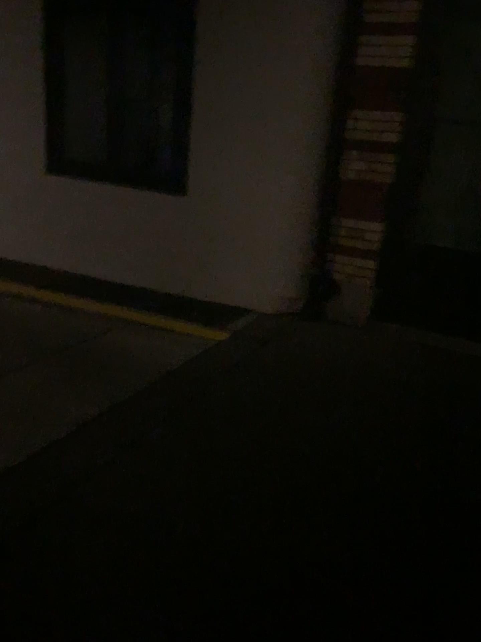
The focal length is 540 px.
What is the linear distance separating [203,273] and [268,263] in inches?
24.5

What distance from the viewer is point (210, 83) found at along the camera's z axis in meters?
4.14

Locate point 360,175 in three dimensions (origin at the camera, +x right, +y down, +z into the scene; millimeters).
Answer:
(897, -1023, 3971)

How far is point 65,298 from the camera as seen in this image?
4.46 meters

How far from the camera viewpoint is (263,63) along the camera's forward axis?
391cm

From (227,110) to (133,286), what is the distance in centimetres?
174

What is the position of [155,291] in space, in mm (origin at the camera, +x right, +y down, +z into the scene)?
(-751, -205, 4785)

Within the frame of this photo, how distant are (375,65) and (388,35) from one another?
0.65 feet

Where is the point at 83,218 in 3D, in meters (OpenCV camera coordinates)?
(-1.44, -0.88, 4.93)

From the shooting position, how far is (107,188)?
4.78 metres

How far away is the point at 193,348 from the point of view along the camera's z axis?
357cm

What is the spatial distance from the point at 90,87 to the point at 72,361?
2629 millimetres

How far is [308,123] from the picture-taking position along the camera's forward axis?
3881 millimetres

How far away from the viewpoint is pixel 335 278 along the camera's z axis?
13.9 feet

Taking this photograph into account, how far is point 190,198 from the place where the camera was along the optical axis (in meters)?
4.47

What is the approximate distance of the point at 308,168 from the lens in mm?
3977
